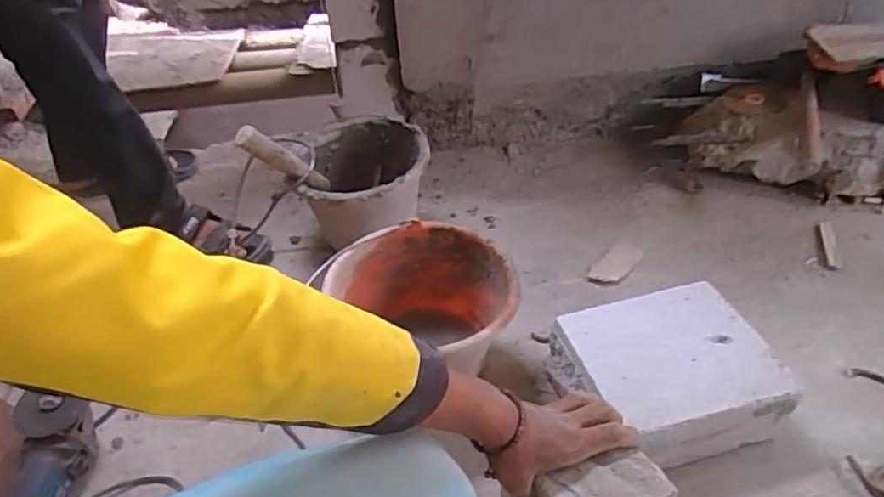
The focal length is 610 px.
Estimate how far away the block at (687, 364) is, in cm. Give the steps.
Edge pixels: (559, 389), (759, 334)
Physical span ≈ 26.5 cm
Span in the image = sqrt((759 - 559)^2 + (389 - 334)^2) = 207 px
Distance from the camera = focal length * physical span / span in the image = 610 * 26.5 / 207 = 78.1 cm
